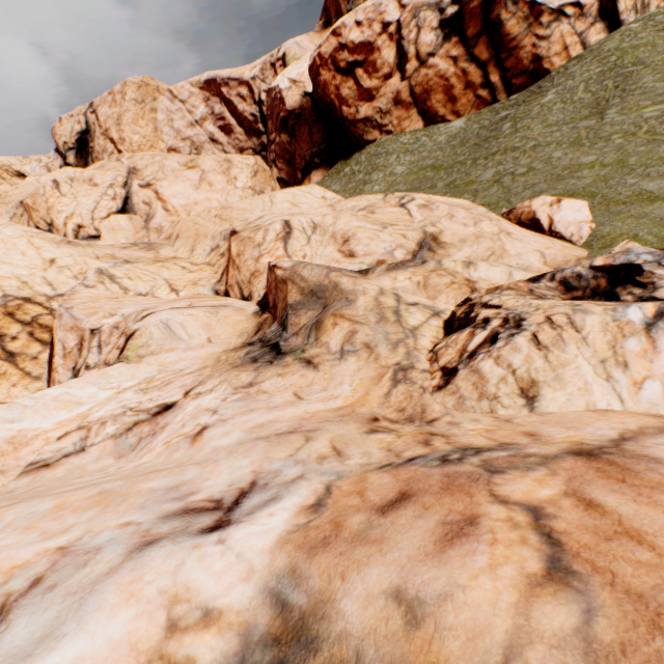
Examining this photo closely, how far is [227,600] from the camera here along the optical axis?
2.28 m

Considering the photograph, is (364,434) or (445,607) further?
(364,434)

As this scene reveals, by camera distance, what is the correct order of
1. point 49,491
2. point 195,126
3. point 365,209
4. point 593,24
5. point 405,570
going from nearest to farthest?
point 405,570, point 49,491, point 365,209, point 593,24, point 195,126

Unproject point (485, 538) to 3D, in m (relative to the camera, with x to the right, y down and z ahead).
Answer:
(0.92, 1.25, 2.00)

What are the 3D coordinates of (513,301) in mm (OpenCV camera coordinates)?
(3436, -581, 6301)

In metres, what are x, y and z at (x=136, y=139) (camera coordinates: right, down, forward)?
(-33.76, -33.22, 57.31)

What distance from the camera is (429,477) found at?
116 inches

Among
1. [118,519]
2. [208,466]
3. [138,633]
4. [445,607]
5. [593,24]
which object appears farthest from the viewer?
[593,24]

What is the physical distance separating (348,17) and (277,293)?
114 feet

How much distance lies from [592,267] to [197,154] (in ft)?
215

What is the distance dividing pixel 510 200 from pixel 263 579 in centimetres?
1927

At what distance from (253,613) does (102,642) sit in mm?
955

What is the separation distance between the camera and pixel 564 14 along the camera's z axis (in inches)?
1039

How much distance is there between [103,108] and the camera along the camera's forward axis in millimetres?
60844

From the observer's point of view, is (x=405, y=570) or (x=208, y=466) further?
(x=208, y=466)

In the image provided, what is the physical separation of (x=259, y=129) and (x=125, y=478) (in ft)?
194

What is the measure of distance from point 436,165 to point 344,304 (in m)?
22.4

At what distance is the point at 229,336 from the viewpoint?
37.3 feet

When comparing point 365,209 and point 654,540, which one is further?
point 365,209

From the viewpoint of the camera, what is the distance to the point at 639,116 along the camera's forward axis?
17.3 meters

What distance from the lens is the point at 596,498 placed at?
2.16 metres

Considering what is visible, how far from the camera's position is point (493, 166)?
67.6 ft

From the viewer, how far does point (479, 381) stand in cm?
511
